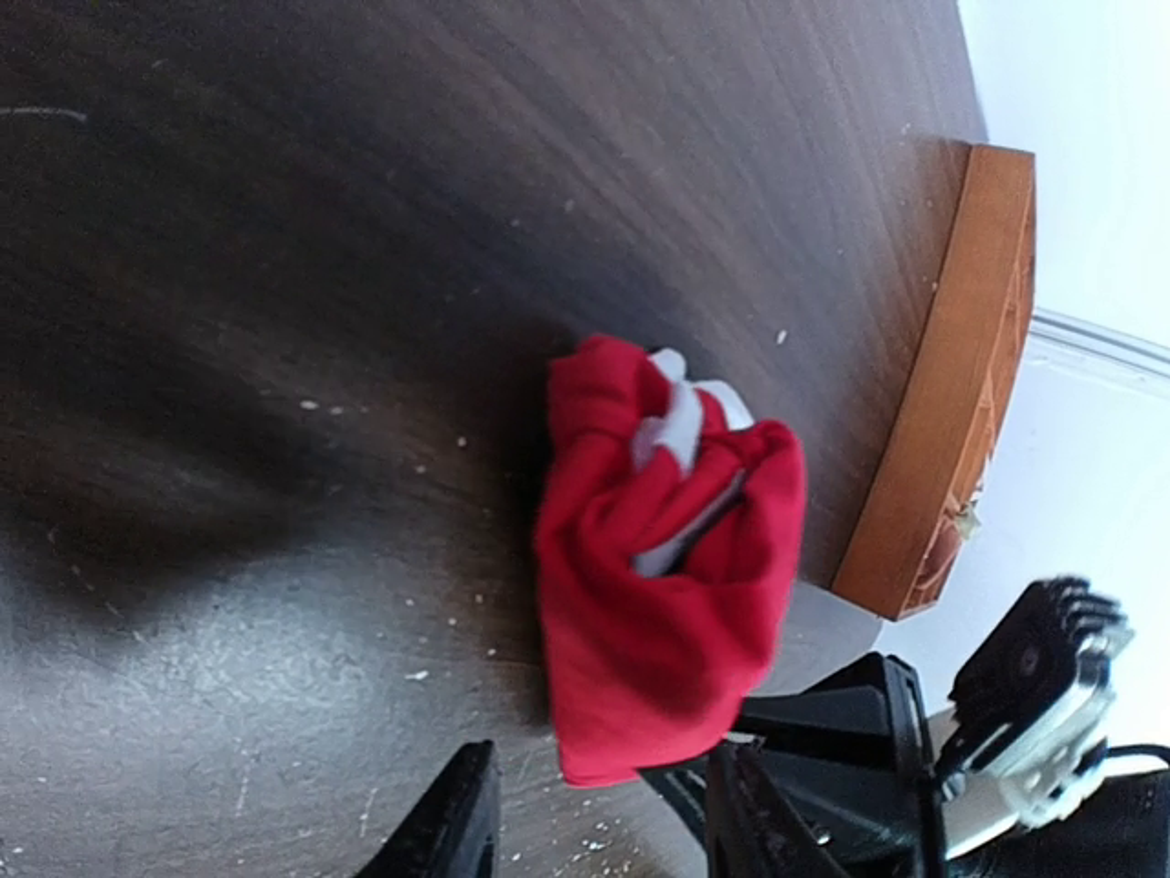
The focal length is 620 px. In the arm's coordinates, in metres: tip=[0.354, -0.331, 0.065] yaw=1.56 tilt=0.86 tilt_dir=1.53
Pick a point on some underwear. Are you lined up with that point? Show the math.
Underwear: pixel (668, 567)
Where the gripper would land if it went straight down: (418, 626)
Error right in the image ~ 0.035 m
Error up in the image ~ 0.017 m
Image right, in the arm's axes = (cos(yaw), sin(yaw)) = (cos(1.56), sin(1.56)) = (0.011, 1.000)
Image up, in the arm's axes = (-sin(yaw), cos(yaw)) = (-1.000, 0.011)
Move = error right * image right + error up * image up = 0.035 * (0.011, 1.000) + 0.017 * (-1.000, 0.011) = (-0.017, 0.035) m
Goal = tip + move = (0.354, -0.331) + (-0.017, 0.035) = (0.337, -0.296) m
Distance to move = sqrt((-0.017)**2 + 0.035**2) = 0.039 m
Lined up (within 0.02 m)? 0.039 >= 0.02, so no
